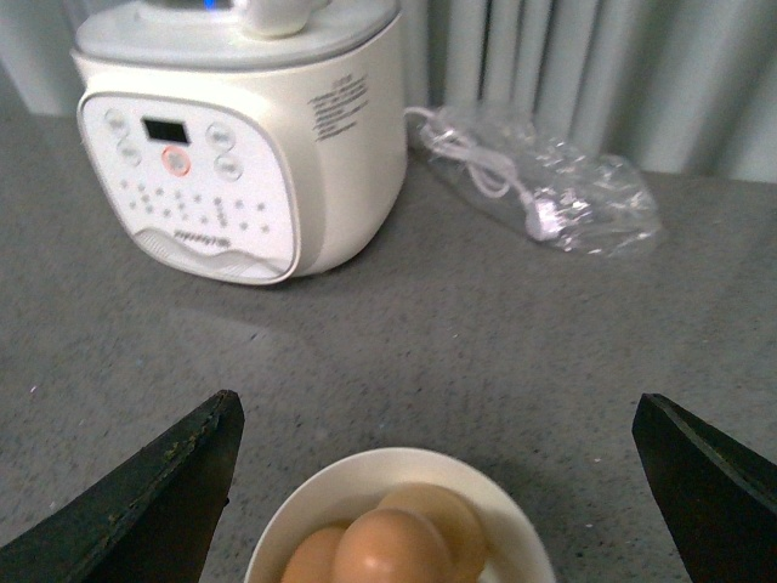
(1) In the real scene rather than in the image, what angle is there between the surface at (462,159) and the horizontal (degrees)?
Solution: 36 deg.
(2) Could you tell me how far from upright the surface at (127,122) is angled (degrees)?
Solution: 1 deg.
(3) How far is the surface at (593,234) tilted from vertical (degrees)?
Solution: 22 deg.
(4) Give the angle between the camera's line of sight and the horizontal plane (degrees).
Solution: 42 deg.
